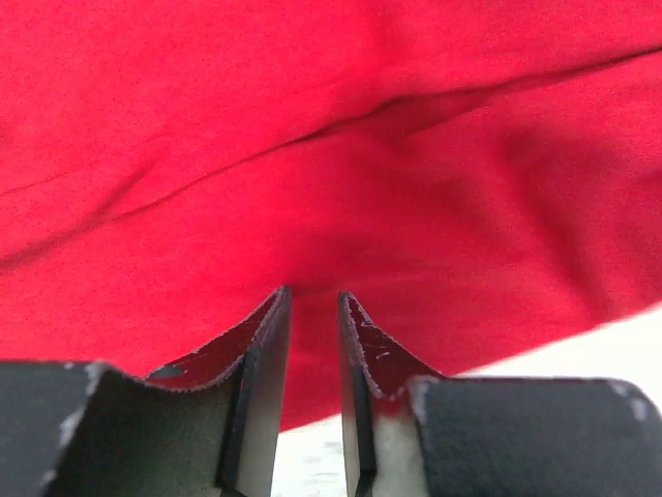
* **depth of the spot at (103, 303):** 162 millimetres.
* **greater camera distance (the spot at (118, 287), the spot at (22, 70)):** The spot at (118, 287).
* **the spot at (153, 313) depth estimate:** 165 millimetres.
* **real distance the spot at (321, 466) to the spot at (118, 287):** 128 millimetres.
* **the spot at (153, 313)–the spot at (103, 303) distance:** 19 millimetres.
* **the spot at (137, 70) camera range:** 137 millimetres.
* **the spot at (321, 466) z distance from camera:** 199 millimetres.
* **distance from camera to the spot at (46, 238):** 152 millimetres.
